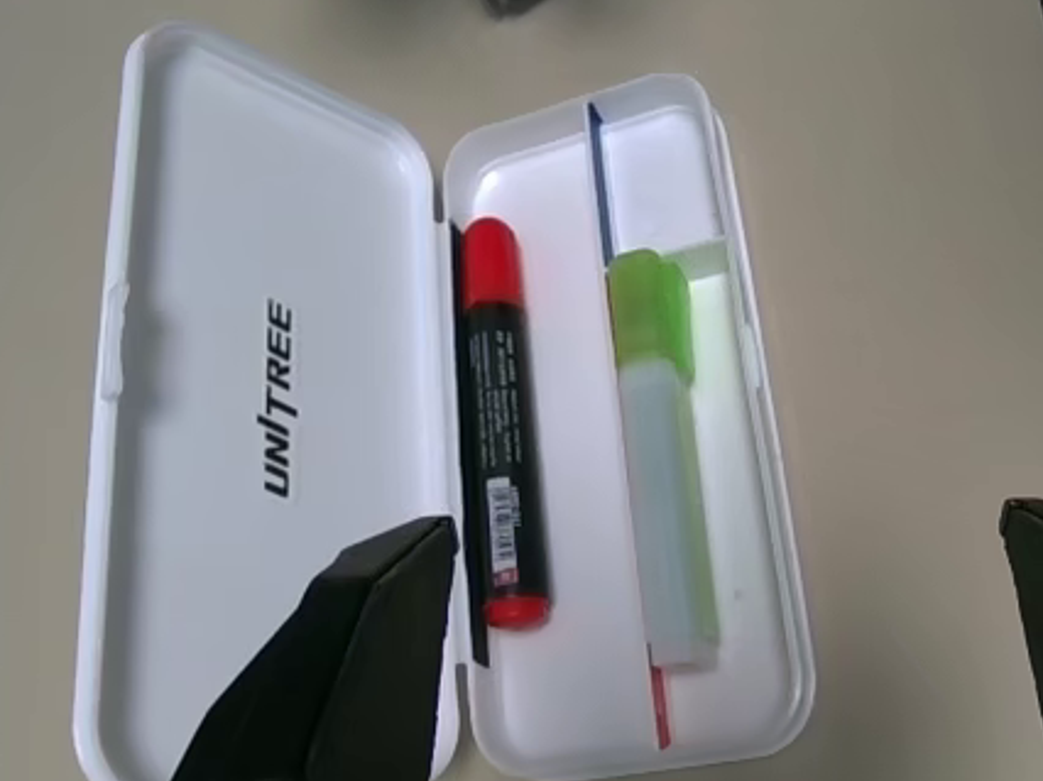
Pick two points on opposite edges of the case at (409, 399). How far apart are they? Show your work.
Actual span ≈ 16.2 cm
Endpoints: (94, 422), (766, 375)
Apparent span = √((766 - 94)² + (422 - 375)²) = 674 px
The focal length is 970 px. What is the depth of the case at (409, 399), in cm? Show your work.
Distance from the camera = focal length × actual span / apparent span = 970 × 16.2 / 674 = 23.3 cm
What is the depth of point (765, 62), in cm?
29.3
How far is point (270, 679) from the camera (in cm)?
8.6
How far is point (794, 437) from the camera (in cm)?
25.8
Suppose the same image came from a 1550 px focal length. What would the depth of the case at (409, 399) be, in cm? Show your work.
Distance from the camera = focal length × actual span / apparent span = 1550 × 16.2 / 674 = 37.3 cm
